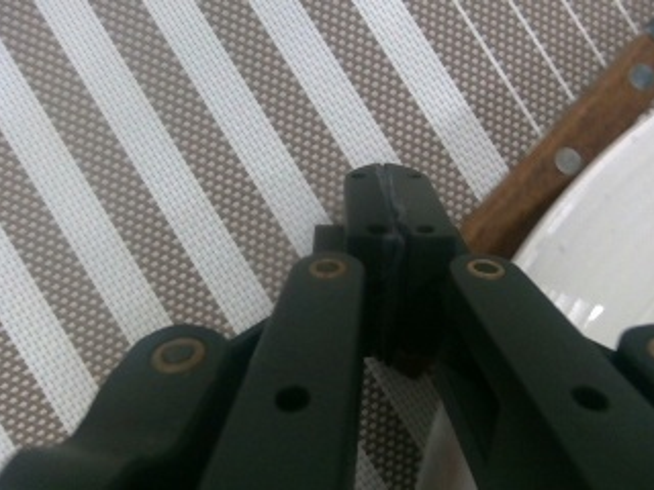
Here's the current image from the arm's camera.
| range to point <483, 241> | 10.1 cm |
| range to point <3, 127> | 11.2 cm |
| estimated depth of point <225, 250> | 10.9 cm |
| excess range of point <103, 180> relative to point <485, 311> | 4.4 cm |
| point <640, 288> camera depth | 8.3 cm |
